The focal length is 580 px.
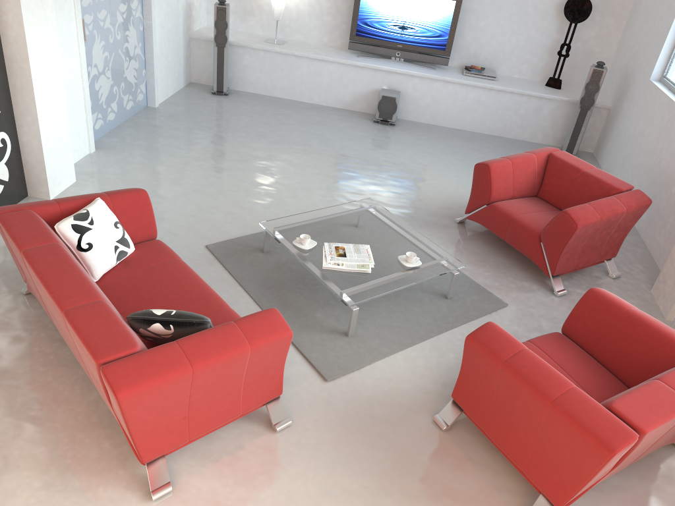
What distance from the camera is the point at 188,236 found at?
4.73 metres

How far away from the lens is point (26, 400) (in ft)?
10.3

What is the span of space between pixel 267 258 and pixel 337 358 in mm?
1201

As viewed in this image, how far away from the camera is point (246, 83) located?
7963 millimetres

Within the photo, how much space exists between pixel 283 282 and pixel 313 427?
1.36 metres

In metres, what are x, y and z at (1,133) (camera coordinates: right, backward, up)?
(-2.57, -4.47, 0.92)

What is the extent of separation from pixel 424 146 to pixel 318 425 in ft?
15.1

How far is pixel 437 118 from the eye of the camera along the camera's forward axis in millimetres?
7796

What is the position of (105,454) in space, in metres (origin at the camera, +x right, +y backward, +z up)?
(-1.16, -2.92, -1.01)

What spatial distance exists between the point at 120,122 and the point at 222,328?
14.9ft

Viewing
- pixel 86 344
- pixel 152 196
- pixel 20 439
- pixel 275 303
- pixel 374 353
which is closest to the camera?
pixel 86 344

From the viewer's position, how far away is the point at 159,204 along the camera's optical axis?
511 cm

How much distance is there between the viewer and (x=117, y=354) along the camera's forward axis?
2502 millimetres

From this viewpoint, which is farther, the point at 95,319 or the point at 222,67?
the point at 222,67

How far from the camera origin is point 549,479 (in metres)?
2.83

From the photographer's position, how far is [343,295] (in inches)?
150

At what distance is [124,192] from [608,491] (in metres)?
3.35

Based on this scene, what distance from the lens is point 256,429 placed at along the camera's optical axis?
10.4 feet

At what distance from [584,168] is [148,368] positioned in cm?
413

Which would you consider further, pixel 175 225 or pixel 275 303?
pixel 175 225

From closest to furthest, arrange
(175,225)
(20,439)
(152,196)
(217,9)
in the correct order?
1. (20,439)
2. (175,225)
3. (152,196)
4. (217,9)

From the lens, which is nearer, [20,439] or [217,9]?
[20,439]

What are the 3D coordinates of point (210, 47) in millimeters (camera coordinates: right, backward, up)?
(-1691, -7792, 2737)
